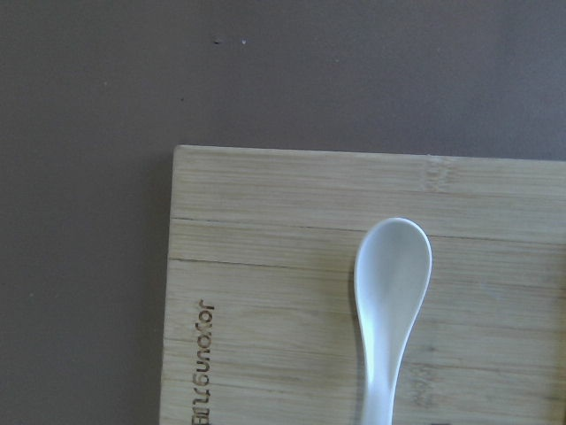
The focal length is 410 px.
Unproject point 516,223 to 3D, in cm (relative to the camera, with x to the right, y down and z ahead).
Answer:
(11.9, 0.6, 20.9)

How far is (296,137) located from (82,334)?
177 mm

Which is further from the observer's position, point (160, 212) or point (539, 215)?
point (160, 212)

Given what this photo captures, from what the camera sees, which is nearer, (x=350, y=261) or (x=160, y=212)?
(x=350, y=261)

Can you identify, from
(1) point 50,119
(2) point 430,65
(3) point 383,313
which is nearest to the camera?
(3) point 383,313

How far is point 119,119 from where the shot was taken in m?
0.247

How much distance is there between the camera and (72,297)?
0.251 m

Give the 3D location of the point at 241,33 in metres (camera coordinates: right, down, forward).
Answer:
(-0.025, -0.104, 0.239)

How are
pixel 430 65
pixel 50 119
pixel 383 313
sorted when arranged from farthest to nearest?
pixel 50 119
pixel 430 65
pixel 383 313

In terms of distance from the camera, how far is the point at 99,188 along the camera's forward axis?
24.8 cm

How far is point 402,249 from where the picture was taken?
0.204 metres

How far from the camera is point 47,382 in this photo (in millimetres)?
254

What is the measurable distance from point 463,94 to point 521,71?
33mm

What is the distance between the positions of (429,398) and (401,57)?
185 millimetres

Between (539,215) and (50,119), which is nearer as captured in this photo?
(539,215)

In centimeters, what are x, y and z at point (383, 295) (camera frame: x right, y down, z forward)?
(5.0, 4.2, 20.6)

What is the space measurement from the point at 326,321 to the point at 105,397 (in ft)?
0.480

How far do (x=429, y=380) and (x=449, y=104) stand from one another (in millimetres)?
149

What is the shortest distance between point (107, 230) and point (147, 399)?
105 millimetres

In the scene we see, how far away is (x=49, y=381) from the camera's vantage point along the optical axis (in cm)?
25.4

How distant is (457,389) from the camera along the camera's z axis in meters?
0.212

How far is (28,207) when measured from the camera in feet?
0.831

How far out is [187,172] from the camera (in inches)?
8.90
